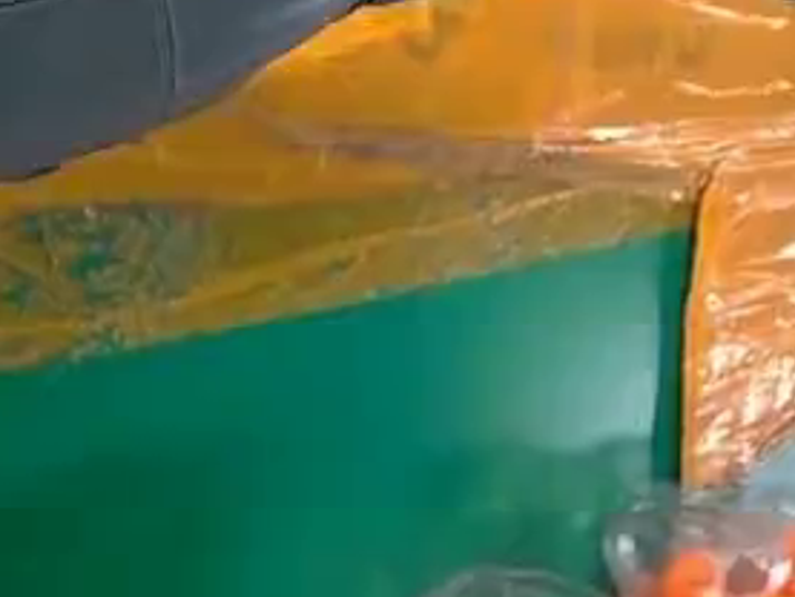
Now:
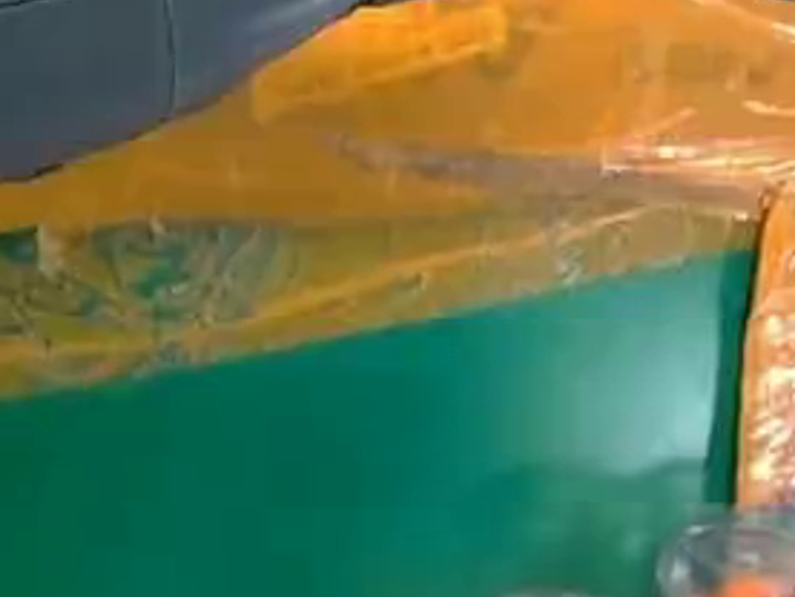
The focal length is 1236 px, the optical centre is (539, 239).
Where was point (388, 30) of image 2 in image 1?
hidden
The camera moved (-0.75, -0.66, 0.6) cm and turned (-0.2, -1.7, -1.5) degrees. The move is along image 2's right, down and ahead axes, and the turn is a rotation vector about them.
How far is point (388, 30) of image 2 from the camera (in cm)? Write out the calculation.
Match in image 1: hidden, so can't triangulate
Depth ≈ 27.1 cm
